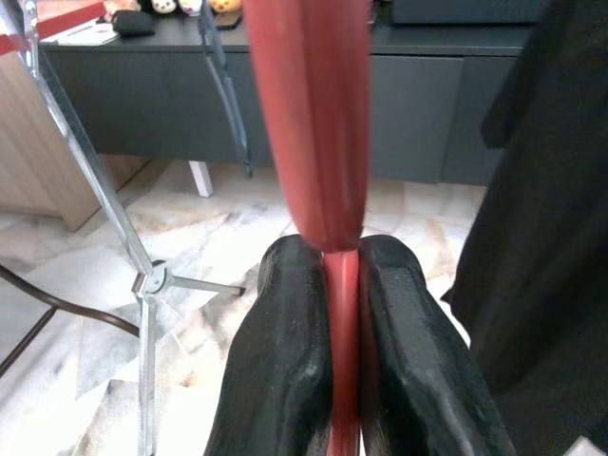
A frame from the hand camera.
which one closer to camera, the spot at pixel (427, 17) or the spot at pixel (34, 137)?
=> The spot at pixel (427, 17).
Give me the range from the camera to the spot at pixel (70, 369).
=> 0.905m.
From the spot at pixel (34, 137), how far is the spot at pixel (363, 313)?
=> 1.330m.
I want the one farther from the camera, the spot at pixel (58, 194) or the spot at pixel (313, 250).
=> The spot at pixel (58, 194).
